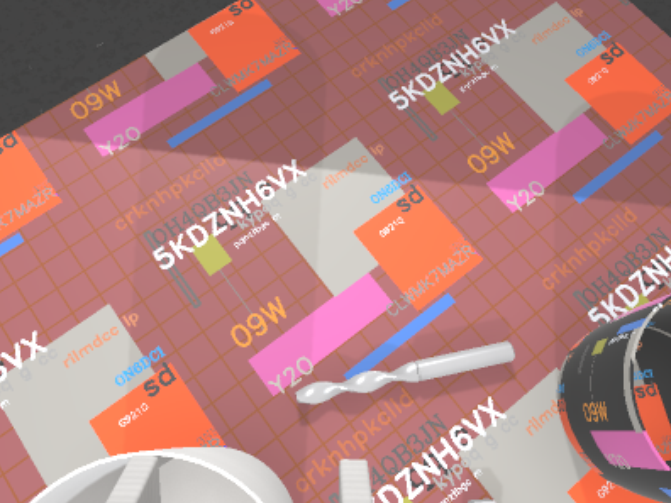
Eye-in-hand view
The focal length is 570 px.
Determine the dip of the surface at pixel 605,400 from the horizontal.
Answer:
89 deg
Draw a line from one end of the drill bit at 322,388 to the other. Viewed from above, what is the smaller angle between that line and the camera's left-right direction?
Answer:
13 deg
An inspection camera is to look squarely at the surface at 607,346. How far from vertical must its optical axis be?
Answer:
88 deg
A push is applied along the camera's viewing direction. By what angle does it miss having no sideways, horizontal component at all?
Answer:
18 deg
